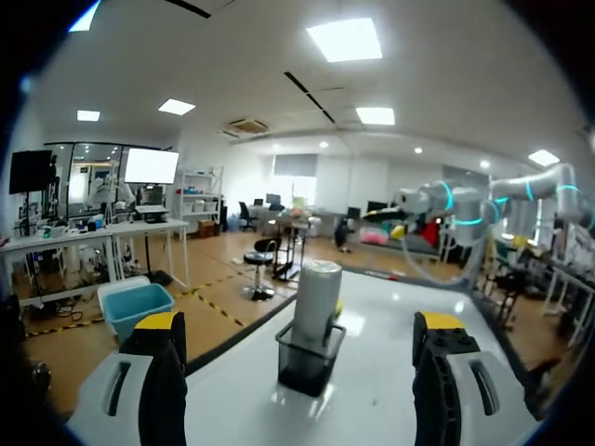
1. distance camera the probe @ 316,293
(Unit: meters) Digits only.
0.21
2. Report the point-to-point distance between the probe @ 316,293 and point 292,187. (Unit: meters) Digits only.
5.76
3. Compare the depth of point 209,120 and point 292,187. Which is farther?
point 292,187
